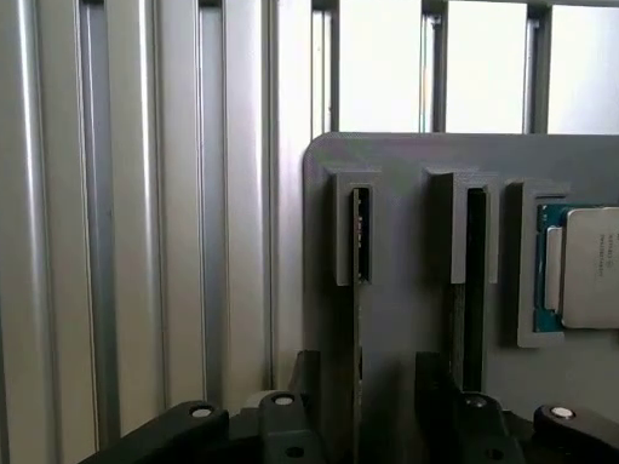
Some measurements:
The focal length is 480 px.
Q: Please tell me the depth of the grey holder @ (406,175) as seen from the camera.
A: around 169 mm
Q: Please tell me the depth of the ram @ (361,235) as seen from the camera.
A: around 150 mm
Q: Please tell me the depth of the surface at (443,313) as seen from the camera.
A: around 172 mm
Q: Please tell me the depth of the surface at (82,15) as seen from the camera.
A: around 173 mm
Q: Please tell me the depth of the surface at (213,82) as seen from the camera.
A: around 175 mm
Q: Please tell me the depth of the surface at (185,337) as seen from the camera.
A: around 179 mm
